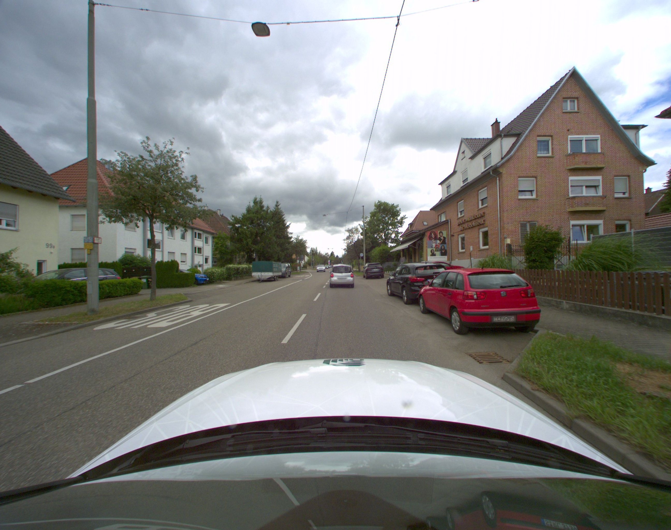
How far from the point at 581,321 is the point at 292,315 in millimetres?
7167

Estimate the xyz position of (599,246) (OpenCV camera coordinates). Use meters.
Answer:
(7.44, -0.48, 7.20)

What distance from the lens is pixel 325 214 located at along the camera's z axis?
39430 mm

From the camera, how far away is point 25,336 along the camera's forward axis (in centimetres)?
591

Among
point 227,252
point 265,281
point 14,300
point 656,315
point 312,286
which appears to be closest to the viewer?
point 656,315

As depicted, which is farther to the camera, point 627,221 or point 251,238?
point 251,238

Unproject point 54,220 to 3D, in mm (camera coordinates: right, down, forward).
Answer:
(-16254, -2399, 14295)

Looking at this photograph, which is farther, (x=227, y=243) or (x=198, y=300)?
(x=227, y=243)

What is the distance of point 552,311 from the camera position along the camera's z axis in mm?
6877

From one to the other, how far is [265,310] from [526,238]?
10.5m

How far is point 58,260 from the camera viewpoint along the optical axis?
14483mm

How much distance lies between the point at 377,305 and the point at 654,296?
21.7 ft

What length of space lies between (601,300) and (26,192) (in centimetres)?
2422

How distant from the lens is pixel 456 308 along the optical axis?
541 cm

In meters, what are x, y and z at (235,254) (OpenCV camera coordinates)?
(-17.25, -1.43, 41.40)

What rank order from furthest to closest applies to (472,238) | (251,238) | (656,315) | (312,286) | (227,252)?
(227,252), (251,238), (472,238), (312,286), (656,315)

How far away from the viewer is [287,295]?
1273 centimetres

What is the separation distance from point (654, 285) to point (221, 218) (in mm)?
52938

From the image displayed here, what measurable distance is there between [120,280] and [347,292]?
38.1 ft

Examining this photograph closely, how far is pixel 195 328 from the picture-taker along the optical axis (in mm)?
6231

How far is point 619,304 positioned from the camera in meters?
5.86

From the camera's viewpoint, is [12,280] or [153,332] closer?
[153,332]

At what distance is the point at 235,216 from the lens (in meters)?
43.8
